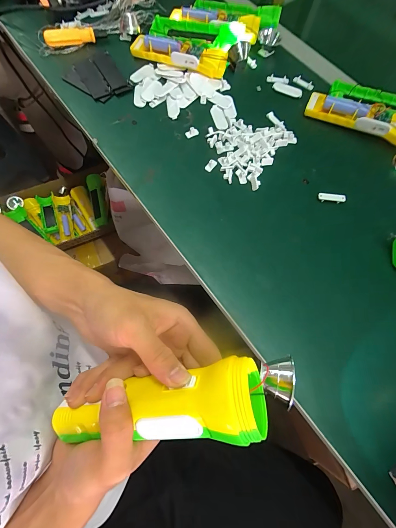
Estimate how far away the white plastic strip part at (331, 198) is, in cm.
35.6
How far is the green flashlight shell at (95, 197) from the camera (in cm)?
79.5
